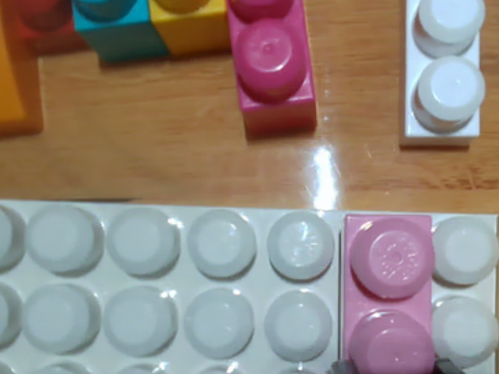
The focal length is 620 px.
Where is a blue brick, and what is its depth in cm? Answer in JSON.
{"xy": [110, 8], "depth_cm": 24.3}
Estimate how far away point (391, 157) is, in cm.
28.2
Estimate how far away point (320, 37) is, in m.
0.287
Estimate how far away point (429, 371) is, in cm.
18.8
